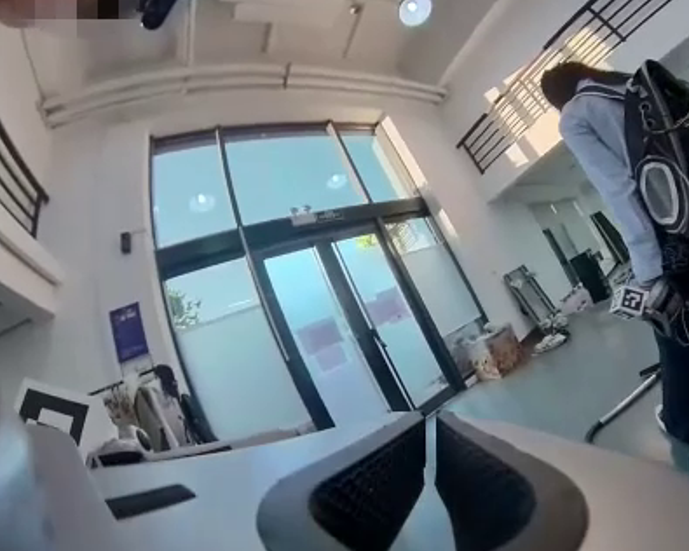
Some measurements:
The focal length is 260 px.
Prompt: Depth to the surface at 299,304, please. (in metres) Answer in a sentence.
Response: In camera coordinates, the surface at 299,304 has a depth of 2.937 metres.

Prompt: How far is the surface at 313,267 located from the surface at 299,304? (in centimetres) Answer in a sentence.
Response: In the real scene, the surface at 313,267 and the surface at 299,304 are separated by 46.5 centimetres, point to point.

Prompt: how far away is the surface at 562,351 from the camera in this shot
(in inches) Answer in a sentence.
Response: The camera sees the surface at 562,351 at a depth of 84.4 inches.

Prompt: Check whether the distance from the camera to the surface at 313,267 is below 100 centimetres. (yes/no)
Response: No

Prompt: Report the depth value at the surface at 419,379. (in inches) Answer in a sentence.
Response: Looking through the camera, the surface at 419,379 is about 114.1 inches away.

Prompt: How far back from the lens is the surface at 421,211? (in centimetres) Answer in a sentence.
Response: The surface at 421,211 lies at roughly 387.1 centimetres from the camera.

